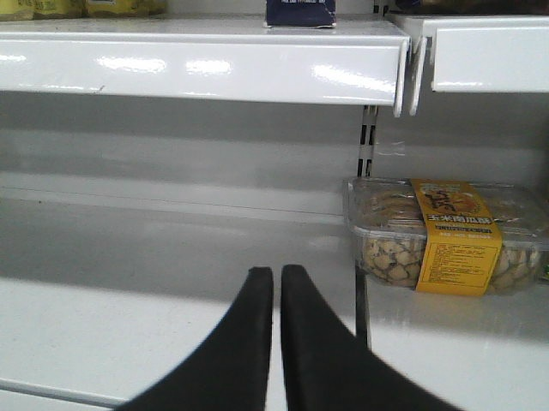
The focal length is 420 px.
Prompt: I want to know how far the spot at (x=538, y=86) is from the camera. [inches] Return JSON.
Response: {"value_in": 7.3}

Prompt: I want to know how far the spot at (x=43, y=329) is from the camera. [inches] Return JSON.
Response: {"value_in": 18.1}

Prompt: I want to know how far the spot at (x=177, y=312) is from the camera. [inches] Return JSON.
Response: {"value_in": 18.7}

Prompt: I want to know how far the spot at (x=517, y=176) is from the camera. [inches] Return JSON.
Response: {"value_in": 22.1}

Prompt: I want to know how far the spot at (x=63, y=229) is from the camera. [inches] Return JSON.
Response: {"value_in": 25.7}

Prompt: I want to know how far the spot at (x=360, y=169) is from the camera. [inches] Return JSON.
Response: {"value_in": 23.7}

